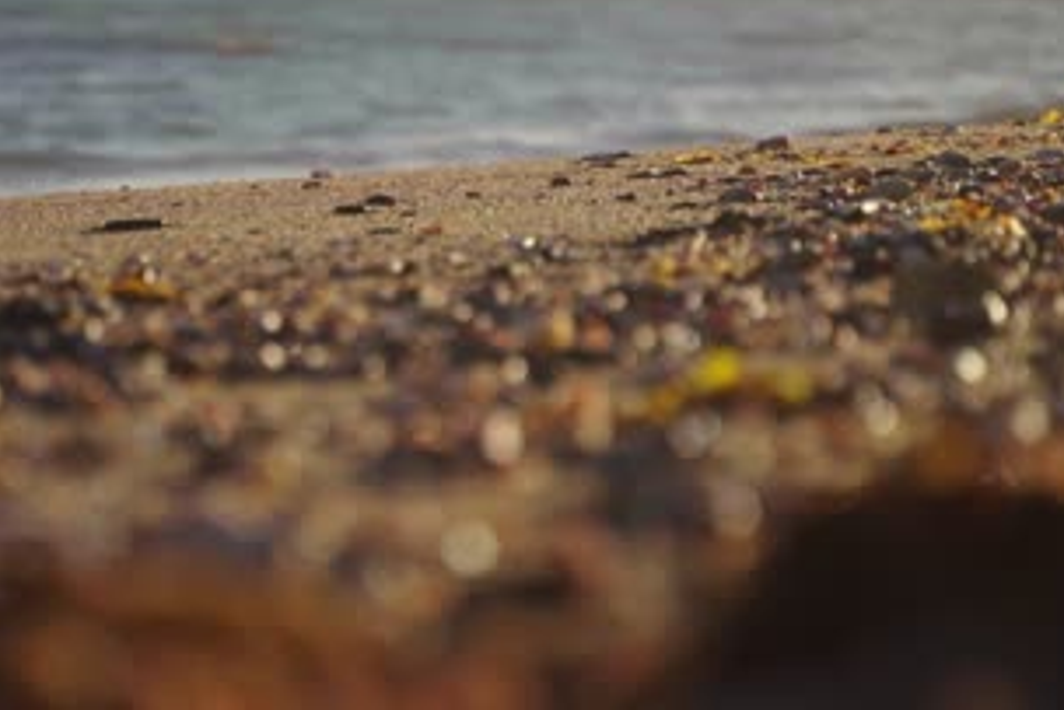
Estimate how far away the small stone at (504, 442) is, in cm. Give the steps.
Edge pixels: (501, 409), (501, 467)
Actual size ≈ 9.7 cm
Size in pixels = 467 - 409 = 58 px
Focal length ≈ 1720 px
Depth = focal length × actual size / size in pixels = 1720 × 9.7 / 58 = 287.7 cm
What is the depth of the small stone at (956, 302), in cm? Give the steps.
Edge pixels: (893, 303), (1006, 304)
Actual size ≈ 28.3 cm
Size in pixels = √((1006 - 893)² + (304 - 303)²) = 113 px
Depth = focal length × actual size / size in pixels = 1720 × 28.3 / 113 = 430.8 cm
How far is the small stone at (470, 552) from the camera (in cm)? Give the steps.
Edge pixels: (439, 549), (500, 549)
Actual size ≈ 7.7 cm
Size in pixels = 500 - 439 = 61 px
Depth = focal length × actual size / size in pixels = 1720 × 7.7 / 61 = 217.1 cm
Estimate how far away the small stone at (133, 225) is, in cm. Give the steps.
Edge pixels: (94, 228), (164, 224)
Actual size ≈ 33.8 cm
Size in pixels = √((164 - 94)² + (228 - 224)²) = 70 px
Depth = focal length × actual size / size in pixels = 1720 × 33.8 / 70 = 830.5 cm
